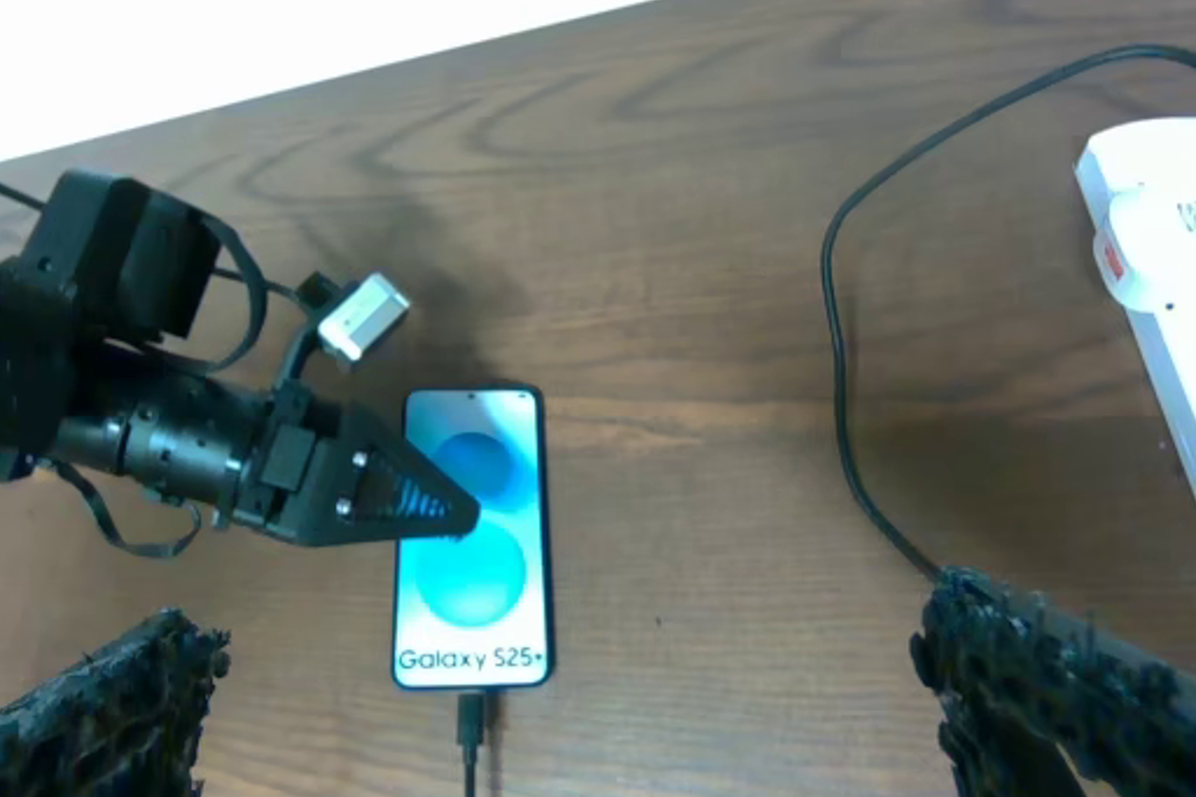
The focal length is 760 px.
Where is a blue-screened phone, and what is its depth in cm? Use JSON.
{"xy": [473, 629], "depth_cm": 37.1}
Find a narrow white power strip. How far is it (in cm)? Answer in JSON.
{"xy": [1192, 251], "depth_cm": 30.0}
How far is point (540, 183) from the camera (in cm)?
50.6
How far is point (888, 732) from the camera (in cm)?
30.8
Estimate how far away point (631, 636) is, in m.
0.358
